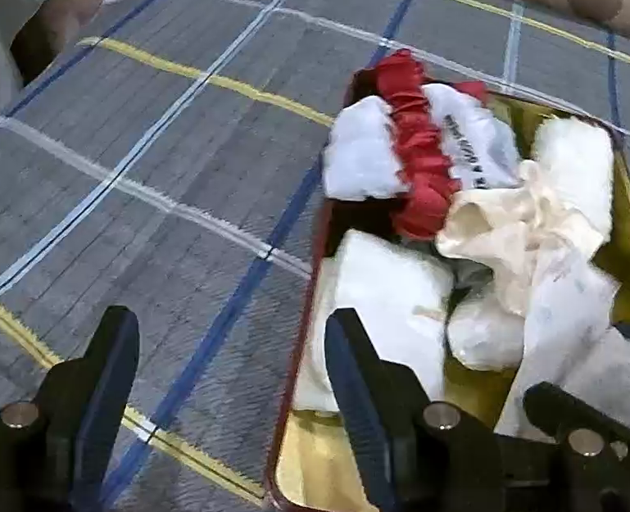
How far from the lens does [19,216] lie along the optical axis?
0.818 ft

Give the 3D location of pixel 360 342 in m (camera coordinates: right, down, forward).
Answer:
(0.010, 0.018, 0.106)

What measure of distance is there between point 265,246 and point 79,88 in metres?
0.187

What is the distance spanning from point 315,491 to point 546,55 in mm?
392

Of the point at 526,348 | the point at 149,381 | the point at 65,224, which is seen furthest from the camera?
the point at 65,224

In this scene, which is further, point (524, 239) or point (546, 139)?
point (546, 139)

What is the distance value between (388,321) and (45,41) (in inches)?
32.35

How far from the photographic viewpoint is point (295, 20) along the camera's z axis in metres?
0.385

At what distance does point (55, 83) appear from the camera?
1.032ft

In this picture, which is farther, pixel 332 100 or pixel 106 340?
pixel 332 100

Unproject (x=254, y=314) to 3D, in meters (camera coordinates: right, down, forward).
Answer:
(-0.029, 0.029, 0.241)

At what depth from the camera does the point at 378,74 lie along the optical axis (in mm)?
258

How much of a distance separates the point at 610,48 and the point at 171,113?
16.32 inches

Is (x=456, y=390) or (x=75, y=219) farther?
(x=75, y=219)

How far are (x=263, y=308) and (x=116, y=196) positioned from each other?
0.109m

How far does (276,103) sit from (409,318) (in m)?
0.181

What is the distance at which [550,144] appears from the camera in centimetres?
26.5

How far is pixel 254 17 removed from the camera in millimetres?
383

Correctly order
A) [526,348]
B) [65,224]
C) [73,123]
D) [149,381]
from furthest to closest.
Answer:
[73,123] > [65,224] > [149,381] > [526,348]

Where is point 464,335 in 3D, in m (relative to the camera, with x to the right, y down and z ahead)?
(0.068, 0.037, 0.219)

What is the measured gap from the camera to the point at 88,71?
32.6cm

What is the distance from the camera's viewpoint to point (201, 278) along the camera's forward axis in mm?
249

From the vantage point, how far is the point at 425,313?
222 millimetres
